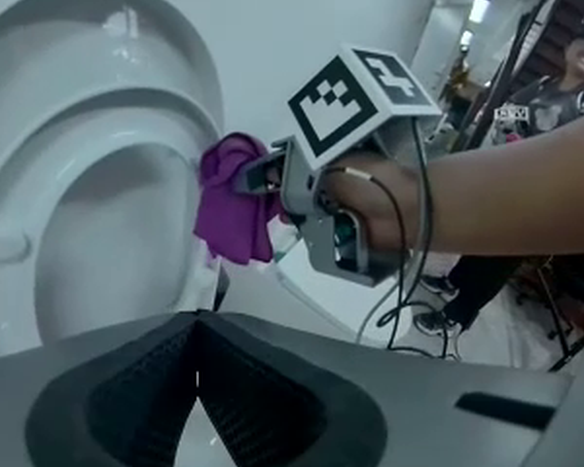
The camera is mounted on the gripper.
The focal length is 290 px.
[request] Compute the norm of the vector from pixel [370, 222] to pixel [49, 209]. Use mm. Just the number.
[reply] 251
[request] How much distance lies between pixel [370, 150] and pixel [294, 267], point to point? Use mm. Just the number.
[reply] 728
[request] Tell which is farther away: pixel [164, 335] or pixel [370, 150].
[reply] pixel [370, 150]
